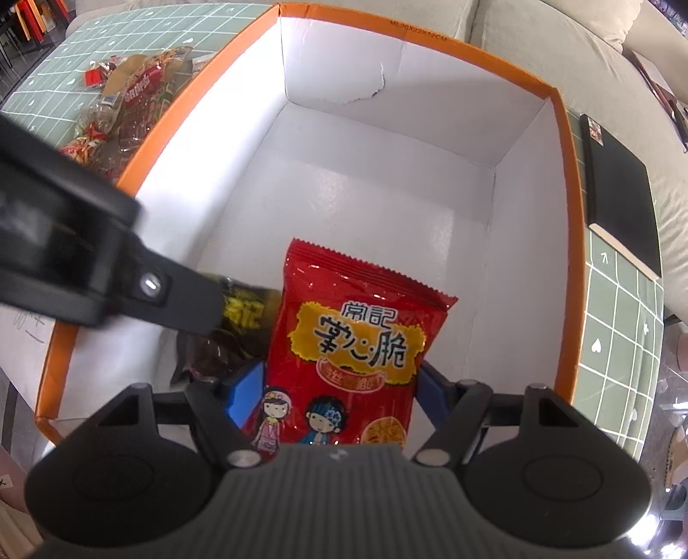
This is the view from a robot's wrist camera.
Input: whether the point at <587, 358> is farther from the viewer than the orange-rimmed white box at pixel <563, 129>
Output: Yes.
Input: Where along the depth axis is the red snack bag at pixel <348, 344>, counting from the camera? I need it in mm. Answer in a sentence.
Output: The camera's distance to the red snack bag at pixel <348, 344> comes out to 132 millimetres.
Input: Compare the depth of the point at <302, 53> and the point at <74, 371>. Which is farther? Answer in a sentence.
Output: Of the two, the point at <302, 53> and the point at <74, 371>, the farther is the point at <302, 53>.
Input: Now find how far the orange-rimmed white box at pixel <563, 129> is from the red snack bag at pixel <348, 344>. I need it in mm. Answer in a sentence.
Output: The distance from the red snack bag at pixel <348, 344> to the orange-rimmed white box at pixel <563, 129> is 187 millimetres.
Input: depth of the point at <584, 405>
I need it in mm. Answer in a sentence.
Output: Seen from the camera, the point at <584, 405> lies at a depth of 215 millimetres.
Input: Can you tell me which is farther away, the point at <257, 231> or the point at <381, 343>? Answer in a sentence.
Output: As for the point at <257, 231> and the point at <381, 343>, the farther away is the point at <257, 231>.
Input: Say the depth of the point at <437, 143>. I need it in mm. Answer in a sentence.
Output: The camera is separated from the point at <437, 143> by 262 millimetres.
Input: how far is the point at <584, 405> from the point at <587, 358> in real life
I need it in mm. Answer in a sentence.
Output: The distance from the point at <587, 358> to the point at <584, 405> is 43 millimetres.
